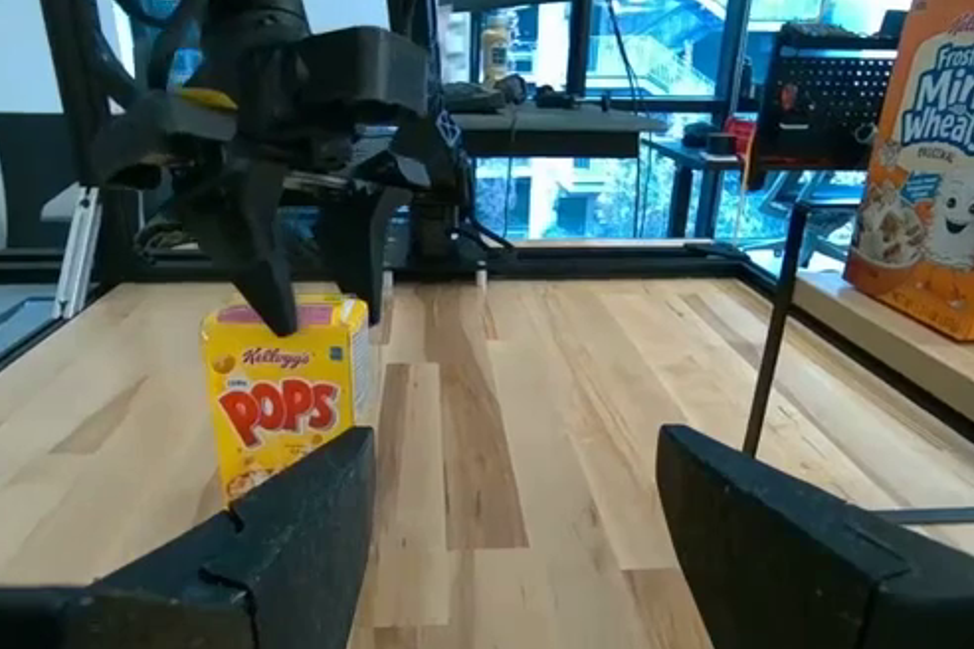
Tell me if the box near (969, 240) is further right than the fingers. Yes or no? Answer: Yes
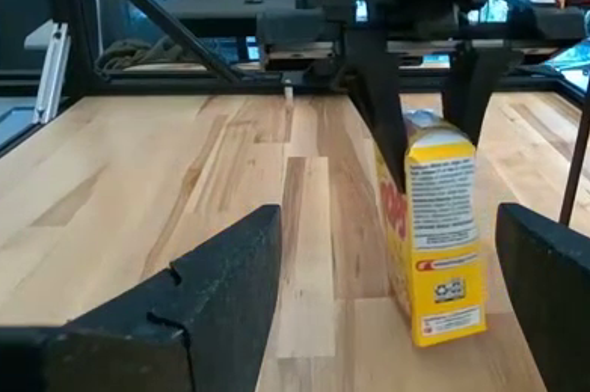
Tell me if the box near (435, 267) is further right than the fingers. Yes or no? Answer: Yes
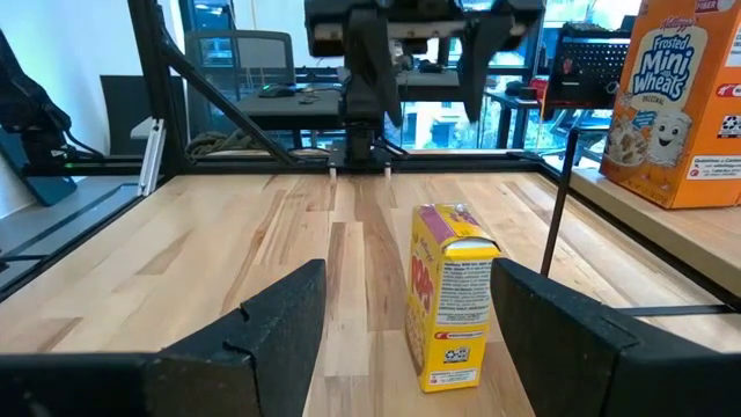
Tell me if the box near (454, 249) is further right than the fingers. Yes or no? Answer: Yes
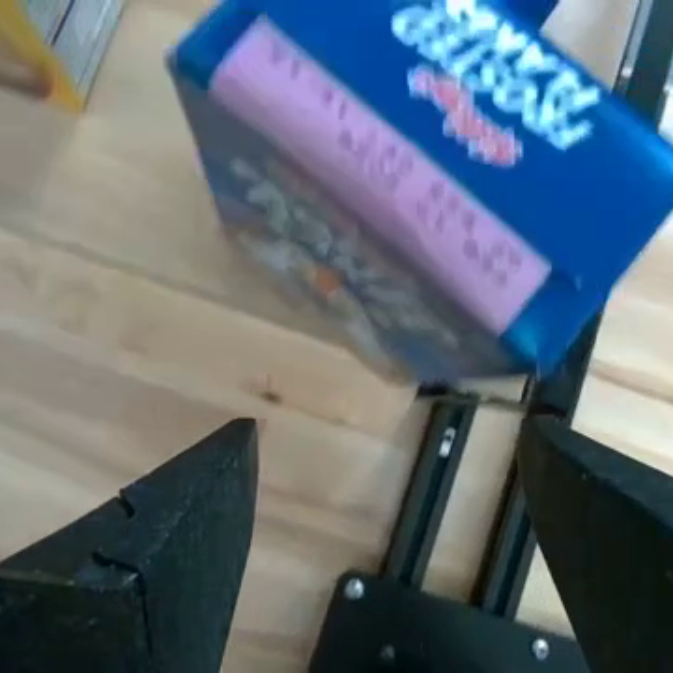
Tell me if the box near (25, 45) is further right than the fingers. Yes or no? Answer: No
